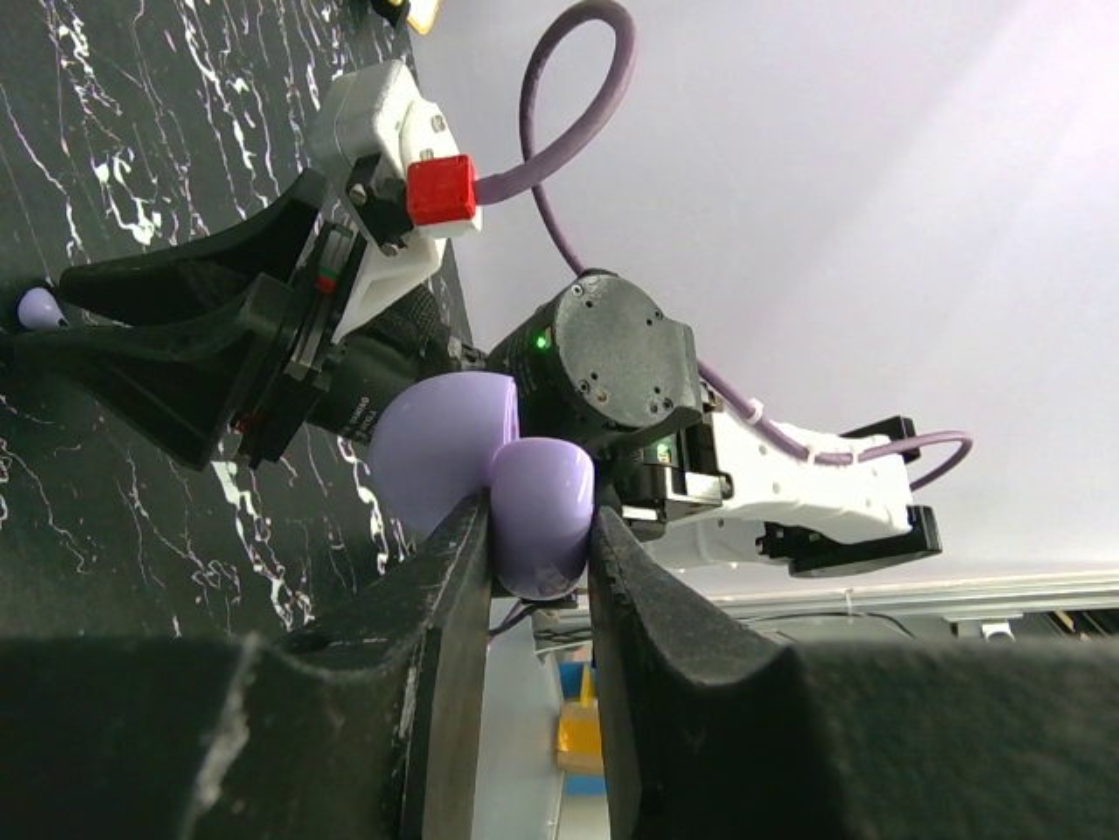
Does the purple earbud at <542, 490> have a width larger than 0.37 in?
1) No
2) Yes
2

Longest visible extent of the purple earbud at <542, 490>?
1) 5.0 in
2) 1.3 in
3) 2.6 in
2

